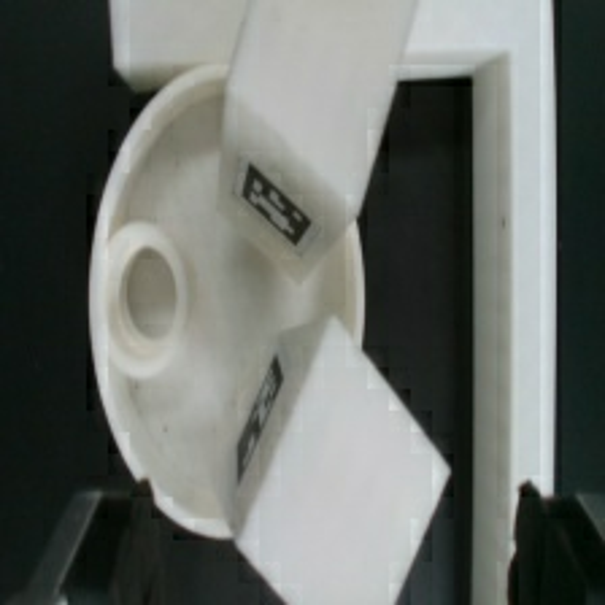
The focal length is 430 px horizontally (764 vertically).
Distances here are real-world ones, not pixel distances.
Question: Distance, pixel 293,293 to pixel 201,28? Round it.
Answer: 7cm

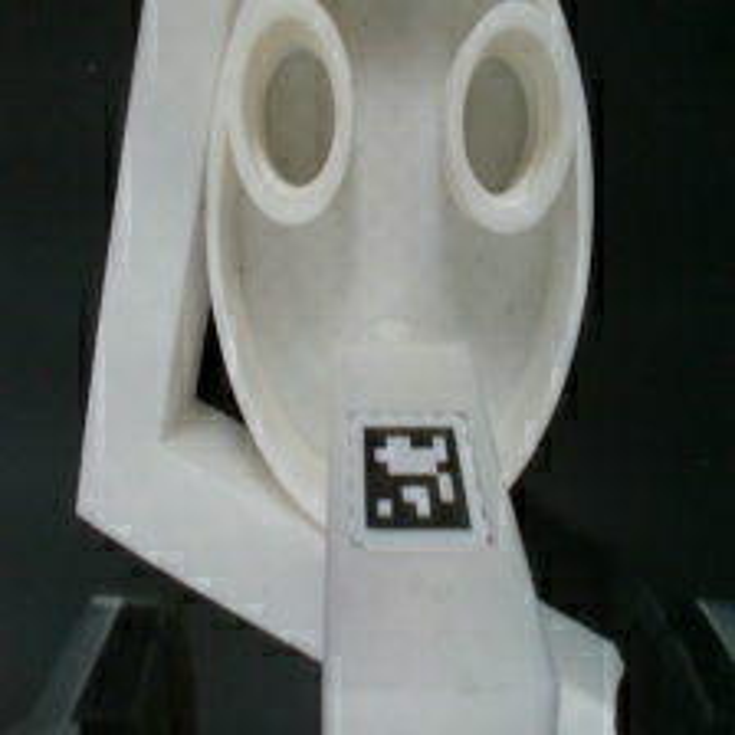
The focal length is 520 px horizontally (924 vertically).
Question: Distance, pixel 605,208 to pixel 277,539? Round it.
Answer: 12cm

